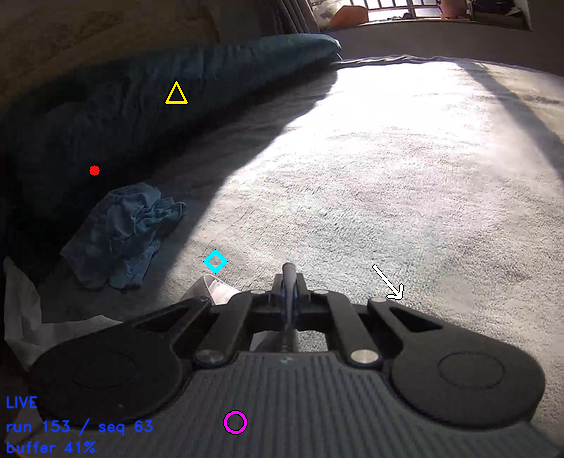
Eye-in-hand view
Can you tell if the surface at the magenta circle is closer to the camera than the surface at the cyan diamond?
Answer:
Yes.
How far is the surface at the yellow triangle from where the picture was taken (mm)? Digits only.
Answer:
526
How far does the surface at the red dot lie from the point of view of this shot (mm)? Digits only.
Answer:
452
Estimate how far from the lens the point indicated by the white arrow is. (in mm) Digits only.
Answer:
178
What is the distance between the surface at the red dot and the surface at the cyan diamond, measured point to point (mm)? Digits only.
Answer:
415
